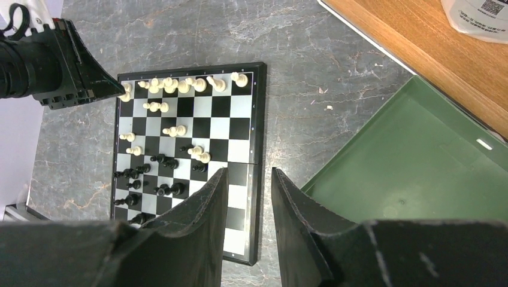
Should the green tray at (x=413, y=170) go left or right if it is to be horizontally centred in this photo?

left

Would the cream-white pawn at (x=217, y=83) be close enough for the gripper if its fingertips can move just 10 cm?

no

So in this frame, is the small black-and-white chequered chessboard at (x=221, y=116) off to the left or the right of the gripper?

left

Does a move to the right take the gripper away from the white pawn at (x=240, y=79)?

yes

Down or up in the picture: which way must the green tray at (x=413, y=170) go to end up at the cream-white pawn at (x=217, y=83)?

up

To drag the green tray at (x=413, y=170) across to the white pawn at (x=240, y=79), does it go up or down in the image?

up

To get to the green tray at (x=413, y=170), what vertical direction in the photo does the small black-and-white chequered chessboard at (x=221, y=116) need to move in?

down

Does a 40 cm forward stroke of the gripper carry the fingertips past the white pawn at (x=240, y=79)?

yes

